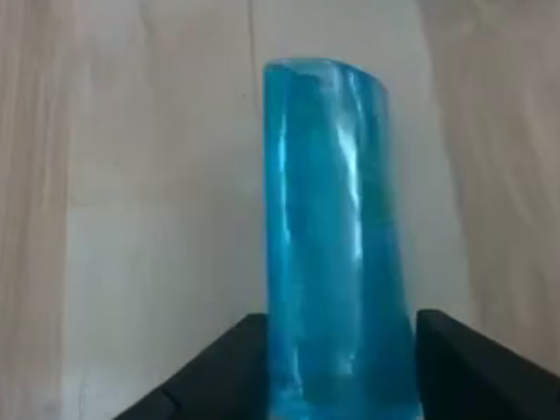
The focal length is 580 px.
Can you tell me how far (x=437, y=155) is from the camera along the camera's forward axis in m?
0.117

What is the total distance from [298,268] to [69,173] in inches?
2.02

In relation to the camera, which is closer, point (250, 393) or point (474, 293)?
point (250, 393)

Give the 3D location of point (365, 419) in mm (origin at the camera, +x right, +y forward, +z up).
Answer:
(14, 90, -33)

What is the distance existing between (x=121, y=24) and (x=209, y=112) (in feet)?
0.091

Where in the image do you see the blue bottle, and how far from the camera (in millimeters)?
(329, 241), 97 millimeters

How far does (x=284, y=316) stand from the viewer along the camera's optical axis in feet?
0.310

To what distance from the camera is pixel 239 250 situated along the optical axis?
111 mm

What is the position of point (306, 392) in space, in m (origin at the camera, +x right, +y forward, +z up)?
(0.004, 0.091, -0.029)

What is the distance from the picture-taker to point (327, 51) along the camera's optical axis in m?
0.123

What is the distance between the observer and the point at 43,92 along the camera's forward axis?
12.0 cm

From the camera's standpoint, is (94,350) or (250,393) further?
(94,350)

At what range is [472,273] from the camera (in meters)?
0.110

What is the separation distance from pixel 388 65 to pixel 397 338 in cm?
5.9

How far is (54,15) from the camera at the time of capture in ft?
0.411

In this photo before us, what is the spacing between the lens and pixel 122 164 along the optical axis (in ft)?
0.380

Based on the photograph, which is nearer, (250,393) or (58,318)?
(250,393)

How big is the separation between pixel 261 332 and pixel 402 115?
0.054m
